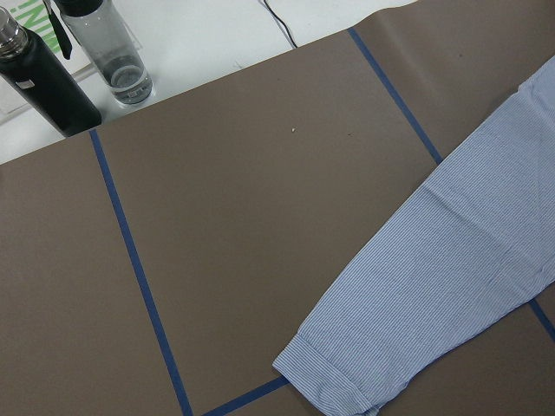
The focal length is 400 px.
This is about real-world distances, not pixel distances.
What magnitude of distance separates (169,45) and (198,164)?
0.316 m

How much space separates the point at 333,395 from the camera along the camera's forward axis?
0.431 meters

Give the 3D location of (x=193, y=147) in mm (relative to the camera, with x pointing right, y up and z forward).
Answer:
(-113, 84, 542)

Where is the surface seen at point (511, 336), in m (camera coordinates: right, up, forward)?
(0.260, -0.141, 0.448)

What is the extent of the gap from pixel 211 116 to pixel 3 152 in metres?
0.358

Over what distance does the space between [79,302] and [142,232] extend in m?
0.108

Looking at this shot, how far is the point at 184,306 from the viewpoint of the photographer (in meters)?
0.471

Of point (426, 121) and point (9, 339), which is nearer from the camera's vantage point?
point (9, 339)

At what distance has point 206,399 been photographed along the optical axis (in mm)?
436

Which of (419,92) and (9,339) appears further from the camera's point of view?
(419,92)

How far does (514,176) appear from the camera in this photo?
1.684 ft

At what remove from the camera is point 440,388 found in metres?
0.433

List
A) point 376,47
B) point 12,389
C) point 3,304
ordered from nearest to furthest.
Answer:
point 12,389
point 3,304
point 376,47

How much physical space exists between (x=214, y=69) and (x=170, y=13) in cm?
15.9

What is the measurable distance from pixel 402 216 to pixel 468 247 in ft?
0.277

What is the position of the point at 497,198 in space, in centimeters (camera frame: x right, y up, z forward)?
(27.4, 1.5, 50.4)

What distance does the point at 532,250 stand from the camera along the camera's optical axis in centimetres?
48.0

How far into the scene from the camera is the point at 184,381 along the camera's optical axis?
44.3 centimetres

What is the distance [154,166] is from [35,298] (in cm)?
21.3

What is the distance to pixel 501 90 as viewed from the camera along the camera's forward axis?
55.8 cm

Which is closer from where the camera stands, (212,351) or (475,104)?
(212,351)

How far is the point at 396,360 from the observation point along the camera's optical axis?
17.37 inches

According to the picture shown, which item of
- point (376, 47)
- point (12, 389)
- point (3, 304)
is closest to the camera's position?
point (12, 389)
